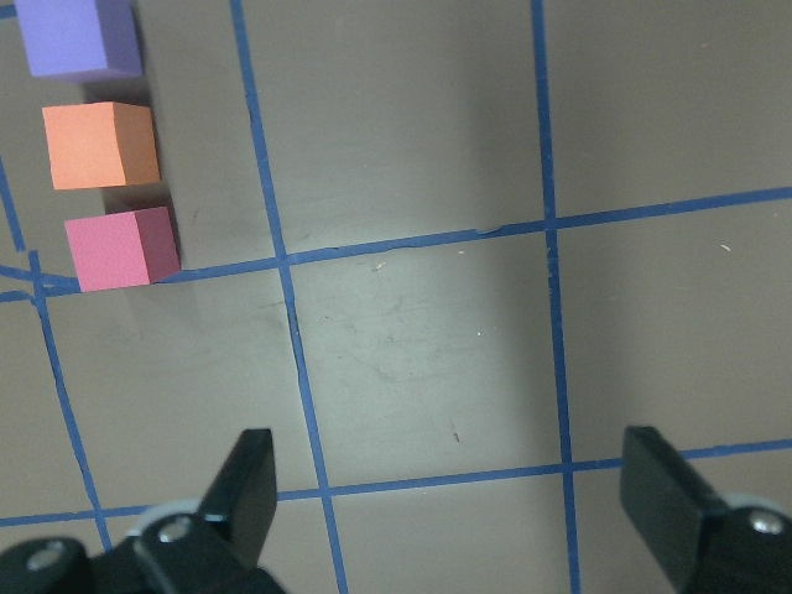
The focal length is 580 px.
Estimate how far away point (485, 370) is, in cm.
54.0
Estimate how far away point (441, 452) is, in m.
0.563
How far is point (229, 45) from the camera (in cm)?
47.8
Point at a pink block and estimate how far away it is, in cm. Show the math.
Location: (125, 248)
Endpoints: (117, 213), (128, 286)
Span in pixels = sqrt((128 - 117)**2 + (286 - 213)**2) = 74 px
True span ~ 6.0 cm
Distance from the camera = focal length * true span / span in pixels = 580 * 6.0 / 74 = 47.0 cm
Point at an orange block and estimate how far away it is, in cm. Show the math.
Location: (100, 142)
Endpoints: (97, 103), (104, 185)
Span in pixels = sqrt((104 - 97)**2 + (185 - 103)**2) = 82 px
True span ~ 6.2 cm
Distance from the camera = focal length * true span / span in pixels = 580 * 6.2 / 82 = 43.9 cm
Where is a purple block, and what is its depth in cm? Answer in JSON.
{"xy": [78, 40], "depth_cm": 42.6}
